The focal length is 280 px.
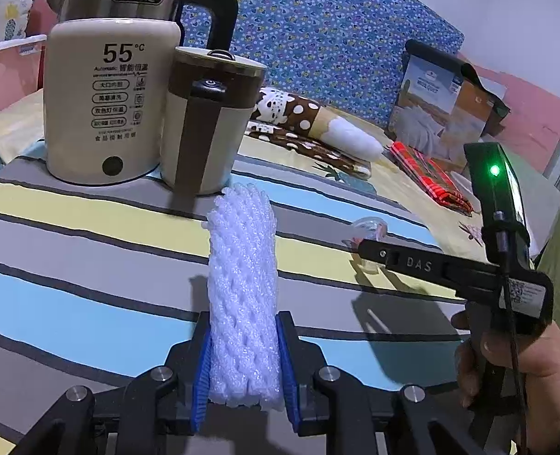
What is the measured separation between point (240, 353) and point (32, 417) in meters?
0.118

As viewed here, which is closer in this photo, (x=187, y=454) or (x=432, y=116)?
(x=187, y=454)

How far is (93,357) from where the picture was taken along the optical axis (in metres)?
0.117

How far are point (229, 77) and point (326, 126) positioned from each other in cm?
50.9

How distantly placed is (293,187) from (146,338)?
0.258 m

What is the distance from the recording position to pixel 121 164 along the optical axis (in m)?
0.234

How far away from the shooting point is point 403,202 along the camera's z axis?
687mm

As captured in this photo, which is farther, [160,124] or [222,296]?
[160,124]

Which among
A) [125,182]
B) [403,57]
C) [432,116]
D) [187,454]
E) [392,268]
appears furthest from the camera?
[403,57]

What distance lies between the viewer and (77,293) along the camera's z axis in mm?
142

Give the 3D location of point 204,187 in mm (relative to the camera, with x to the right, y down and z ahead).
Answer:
(-72, -39, 268)

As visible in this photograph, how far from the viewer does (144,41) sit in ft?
0.579

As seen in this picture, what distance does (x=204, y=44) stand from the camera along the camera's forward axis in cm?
106.2

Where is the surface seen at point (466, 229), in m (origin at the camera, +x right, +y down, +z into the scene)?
(0.594, -0.004, 0.761)

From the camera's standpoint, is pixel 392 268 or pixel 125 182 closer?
pixel 392 268

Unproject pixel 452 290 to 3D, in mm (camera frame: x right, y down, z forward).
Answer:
(218, 74, 304)

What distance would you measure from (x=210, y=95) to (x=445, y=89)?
125.1 centimetres

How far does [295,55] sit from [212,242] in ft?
4.382

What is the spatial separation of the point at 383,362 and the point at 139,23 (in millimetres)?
327

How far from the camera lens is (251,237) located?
0.127 metres

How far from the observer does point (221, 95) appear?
0.179m

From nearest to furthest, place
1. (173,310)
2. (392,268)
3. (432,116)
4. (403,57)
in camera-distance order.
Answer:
(173,310)
(392,268)
(432,116)
(403,57)

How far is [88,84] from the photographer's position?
0.561 ft
